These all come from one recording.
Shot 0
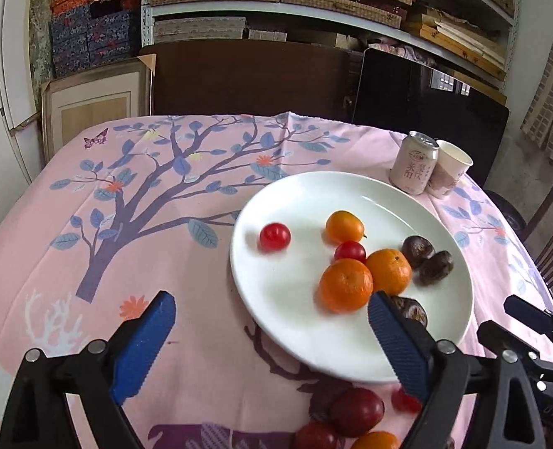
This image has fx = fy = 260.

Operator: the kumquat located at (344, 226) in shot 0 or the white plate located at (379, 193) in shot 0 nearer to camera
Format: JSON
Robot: {"estimate": "kumquat"}
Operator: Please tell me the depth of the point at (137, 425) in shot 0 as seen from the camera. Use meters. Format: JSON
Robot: {"estimate_m": 0.122}
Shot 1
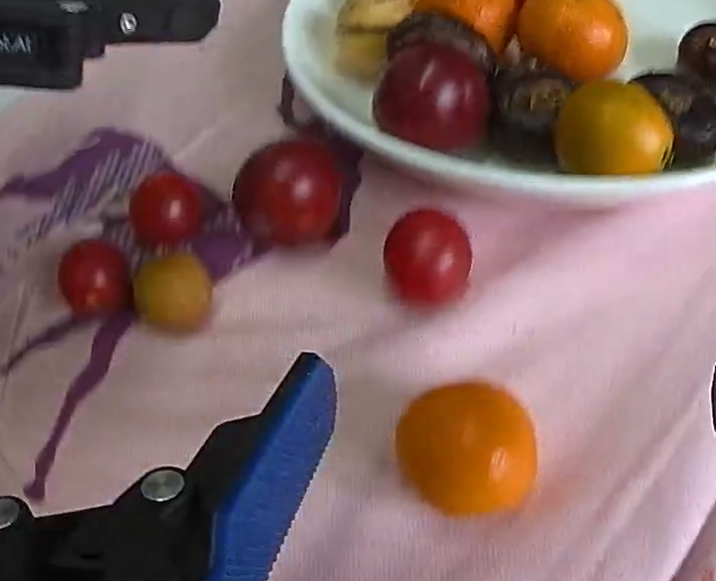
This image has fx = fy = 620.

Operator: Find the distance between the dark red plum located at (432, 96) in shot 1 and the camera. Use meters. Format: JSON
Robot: {"estimate_m": 0.192}
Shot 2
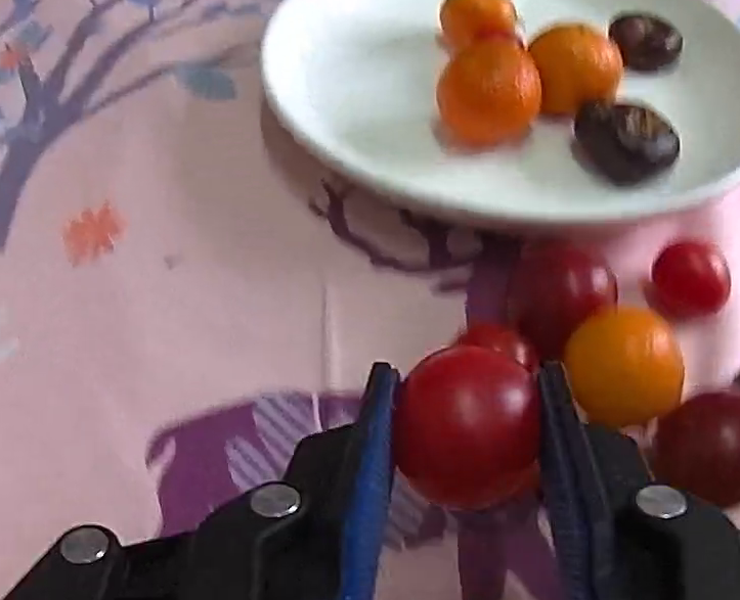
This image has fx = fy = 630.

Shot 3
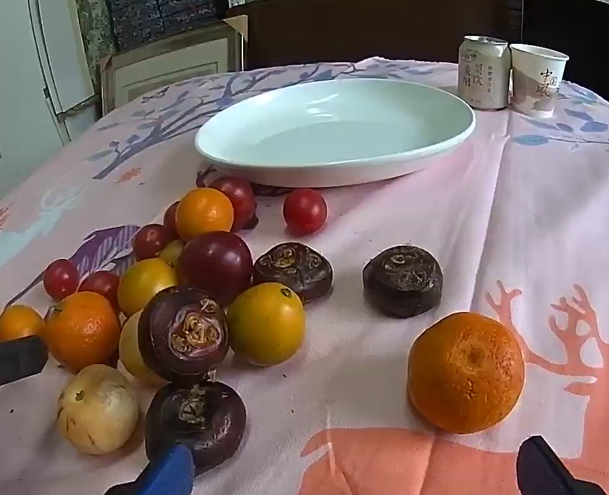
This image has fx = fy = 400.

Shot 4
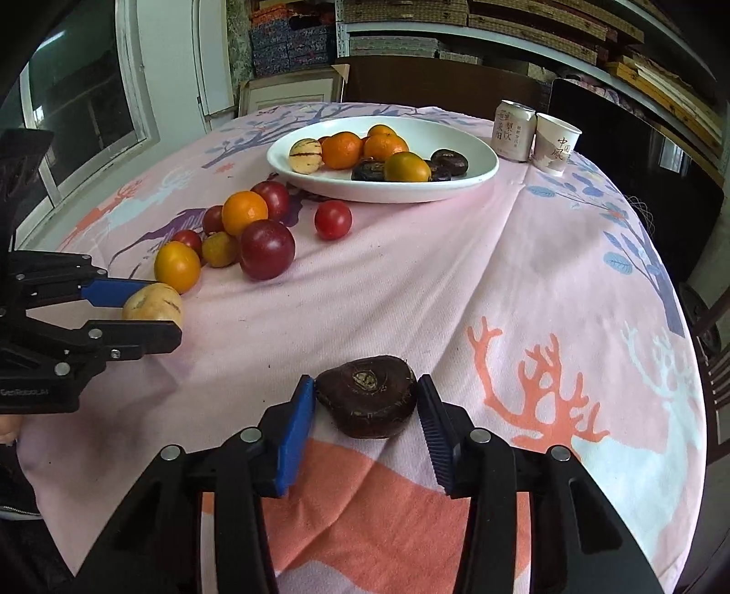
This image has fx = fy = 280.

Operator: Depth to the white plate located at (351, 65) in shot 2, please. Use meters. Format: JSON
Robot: {"estimate_m": 0.306}
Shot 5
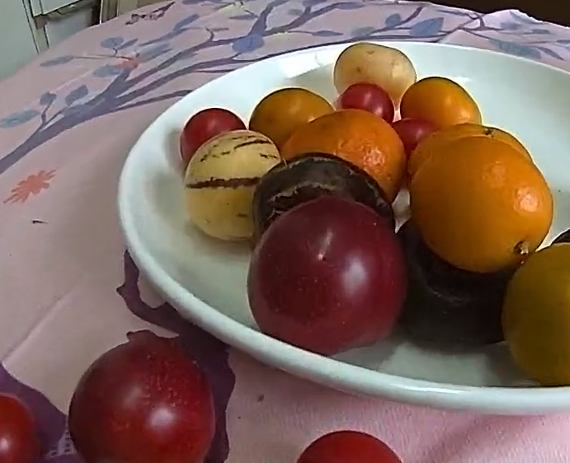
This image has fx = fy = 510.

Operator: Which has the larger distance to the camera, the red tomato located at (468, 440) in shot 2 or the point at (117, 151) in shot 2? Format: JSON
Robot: {"estimate": "point at (117, 151) in shot 2"}
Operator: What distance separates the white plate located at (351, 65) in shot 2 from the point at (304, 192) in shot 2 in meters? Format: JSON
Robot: {"estimate_m": 0.087}
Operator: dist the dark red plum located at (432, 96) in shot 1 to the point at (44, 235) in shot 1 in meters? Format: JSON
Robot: {"estimate_m": 0.188}
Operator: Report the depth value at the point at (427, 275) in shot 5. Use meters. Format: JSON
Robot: {"estimate_m": 0.134}
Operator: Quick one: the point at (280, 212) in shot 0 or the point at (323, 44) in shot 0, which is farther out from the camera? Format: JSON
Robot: {"estimate": "point at (323, 44) in shot 0"}
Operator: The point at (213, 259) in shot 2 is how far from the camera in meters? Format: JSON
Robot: {"estimate_m": 0.247}
